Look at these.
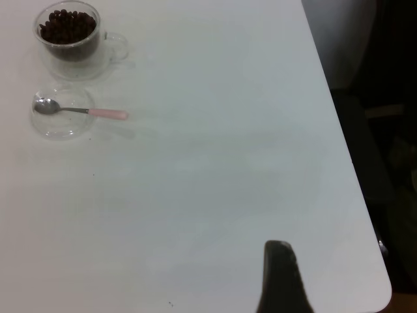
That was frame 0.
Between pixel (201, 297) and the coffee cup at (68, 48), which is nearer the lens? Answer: Pixel (201, 297).
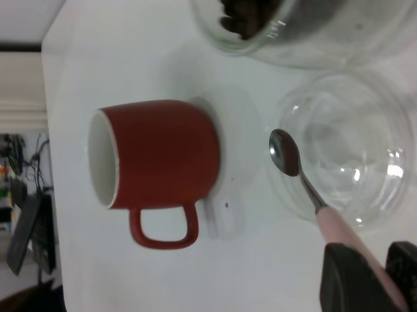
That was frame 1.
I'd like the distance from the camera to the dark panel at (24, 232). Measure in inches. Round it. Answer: Roughly 54 inches.
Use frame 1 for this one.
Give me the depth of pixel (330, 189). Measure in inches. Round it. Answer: Roughly 10 inches.
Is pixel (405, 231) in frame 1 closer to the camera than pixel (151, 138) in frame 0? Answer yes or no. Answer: Yes.
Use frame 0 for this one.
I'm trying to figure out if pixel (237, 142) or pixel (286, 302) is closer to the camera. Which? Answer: Pixel (286, 302).
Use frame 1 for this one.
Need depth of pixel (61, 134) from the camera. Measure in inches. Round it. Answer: Roughly 32 inches.
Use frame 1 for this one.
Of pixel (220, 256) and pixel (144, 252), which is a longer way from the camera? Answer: Pixel (144, 252).
